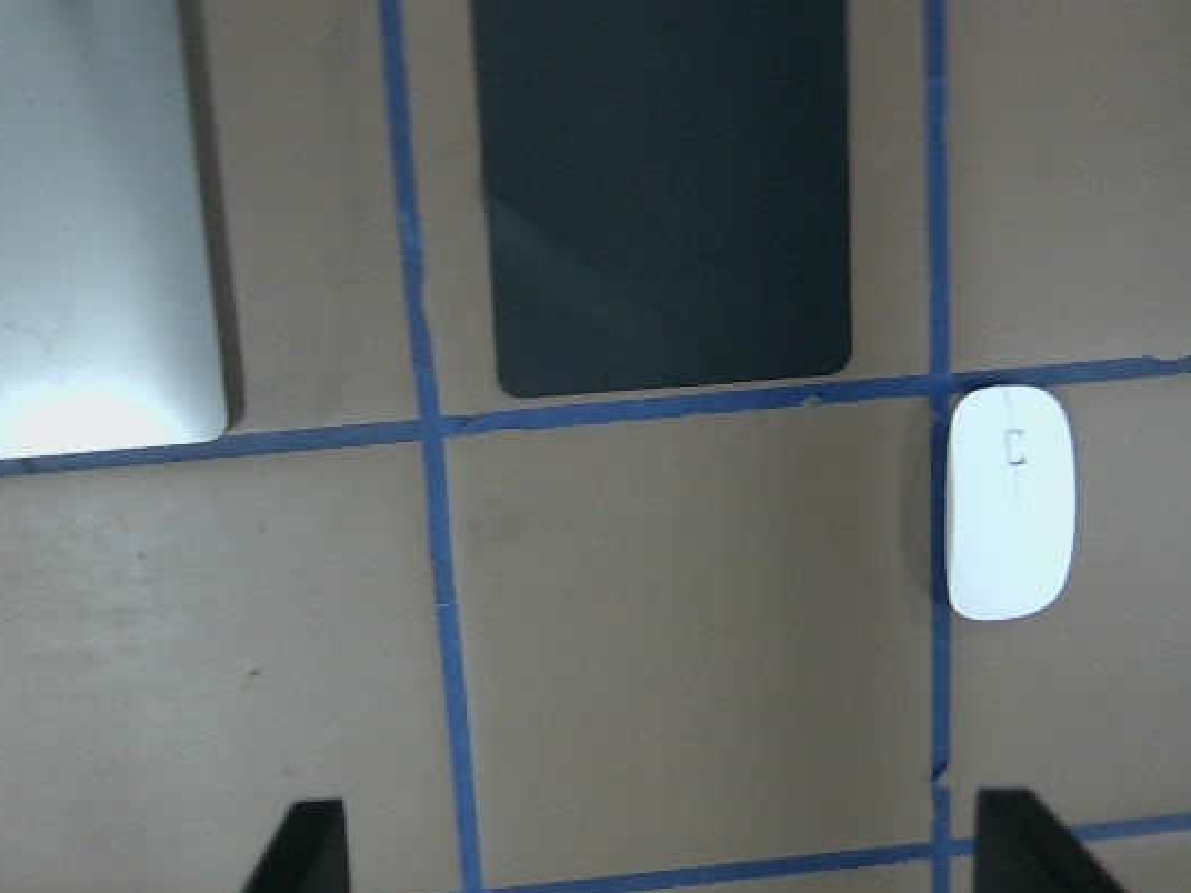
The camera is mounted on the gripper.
mouse (x, y): (1007, 500)
